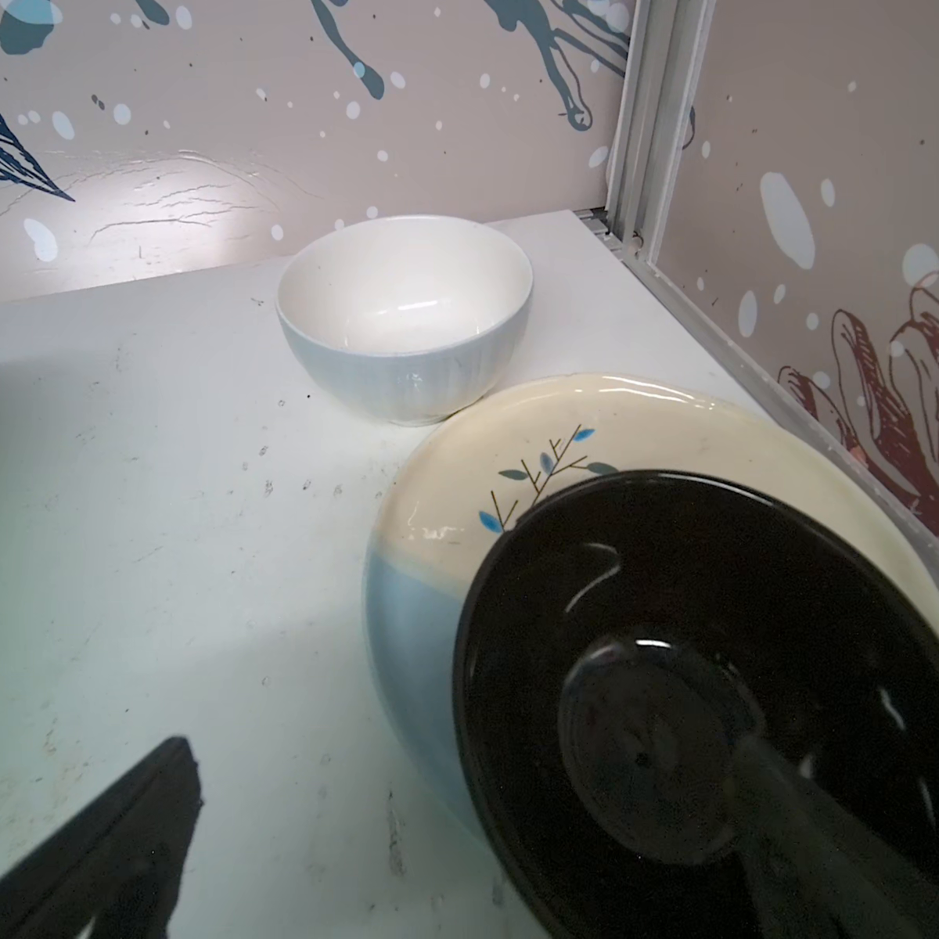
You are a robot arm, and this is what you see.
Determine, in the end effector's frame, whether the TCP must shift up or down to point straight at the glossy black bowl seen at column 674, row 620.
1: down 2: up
1: down
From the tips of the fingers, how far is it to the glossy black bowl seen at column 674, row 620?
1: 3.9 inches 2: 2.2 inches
1: 3.9 inches
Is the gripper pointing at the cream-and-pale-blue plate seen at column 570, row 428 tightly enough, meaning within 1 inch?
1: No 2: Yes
1: No
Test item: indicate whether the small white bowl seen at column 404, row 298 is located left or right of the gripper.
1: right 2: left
2: left
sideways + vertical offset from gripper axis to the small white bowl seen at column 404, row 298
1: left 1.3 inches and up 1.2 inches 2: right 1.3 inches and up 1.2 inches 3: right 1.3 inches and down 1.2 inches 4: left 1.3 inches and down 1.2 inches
1: left 1.3 inches and up 1.2 inches
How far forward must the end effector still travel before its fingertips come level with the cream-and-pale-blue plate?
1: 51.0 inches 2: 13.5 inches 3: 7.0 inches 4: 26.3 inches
3: 7.0 inches
